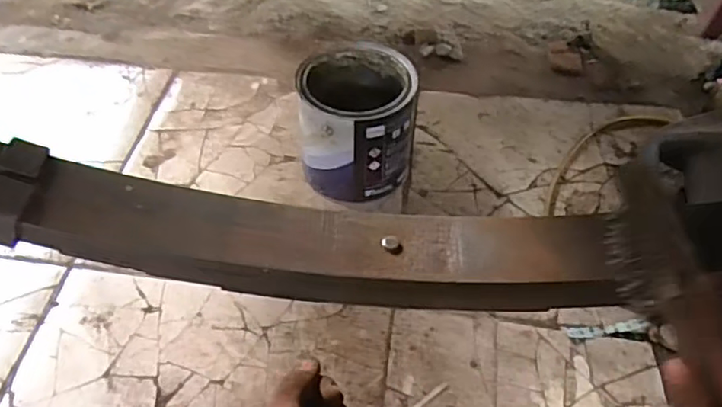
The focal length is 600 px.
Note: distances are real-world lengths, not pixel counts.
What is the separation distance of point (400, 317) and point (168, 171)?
0.37 meters

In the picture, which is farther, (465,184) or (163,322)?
(465,184)

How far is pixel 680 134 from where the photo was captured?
0.75 m

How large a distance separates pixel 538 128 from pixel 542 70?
122 mm

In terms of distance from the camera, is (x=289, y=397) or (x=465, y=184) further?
(x=465, y=184)

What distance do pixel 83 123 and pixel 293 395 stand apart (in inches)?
24.74

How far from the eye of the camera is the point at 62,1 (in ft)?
3.43

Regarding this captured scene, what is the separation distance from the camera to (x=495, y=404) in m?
0.62

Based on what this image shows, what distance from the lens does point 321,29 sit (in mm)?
1002

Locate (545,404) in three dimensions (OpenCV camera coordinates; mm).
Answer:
(193, 210, 627)

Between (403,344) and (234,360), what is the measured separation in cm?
18.5

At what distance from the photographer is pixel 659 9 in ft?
3.40

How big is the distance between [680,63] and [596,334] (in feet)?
1.64

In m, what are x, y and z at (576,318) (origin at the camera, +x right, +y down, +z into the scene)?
(0.247, 0.132, 0.689)

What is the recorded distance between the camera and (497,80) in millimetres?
922

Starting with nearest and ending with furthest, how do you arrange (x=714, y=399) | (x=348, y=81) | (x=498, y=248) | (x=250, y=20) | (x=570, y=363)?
(x=714, y=399), (x=498, y=248), (x=570, y=363), (x=348, y=81), (x=250, y=20)

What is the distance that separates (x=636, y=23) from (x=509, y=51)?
0.785 ft

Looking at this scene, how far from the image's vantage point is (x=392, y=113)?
69.3cm

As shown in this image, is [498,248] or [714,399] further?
[498,248]

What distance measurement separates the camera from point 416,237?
46.0 cm

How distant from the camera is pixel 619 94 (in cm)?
90.2

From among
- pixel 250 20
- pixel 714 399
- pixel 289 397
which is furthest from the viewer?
pixel 250 20

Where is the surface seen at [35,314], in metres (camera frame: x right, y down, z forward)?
(-0.367, 0.125, 0.676)
